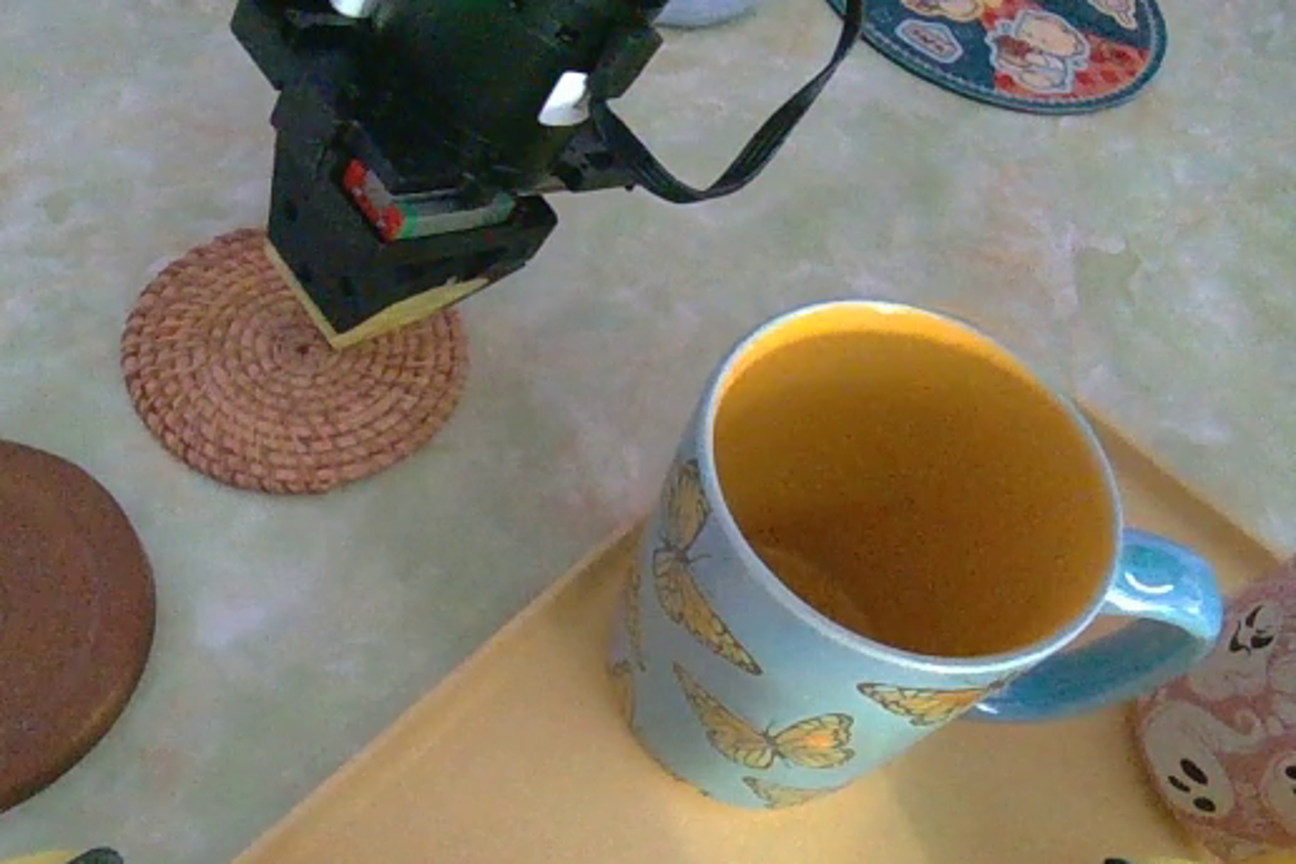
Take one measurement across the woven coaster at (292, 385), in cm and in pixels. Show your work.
Physical span ≈ 10.7 cm
Edges: (131, 310), (432, 435)
Span in the image = sqrt((432 - 131)^2 + (435 - 310)^2) = 326 px
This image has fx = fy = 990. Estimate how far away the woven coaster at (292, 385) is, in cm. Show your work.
Depth = focal length * physical span / span in the image = 990 * 10.7 / 326 = 32.5 cm
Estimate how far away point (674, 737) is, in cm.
24.8
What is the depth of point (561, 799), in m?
0.264
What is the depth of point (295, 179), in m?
0.264
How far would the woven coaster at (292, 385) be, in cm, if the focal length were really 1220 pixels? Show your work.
Depth = focal length * physical span / span in the image = 1220 * 10.7 / 326 = 40.0 cm
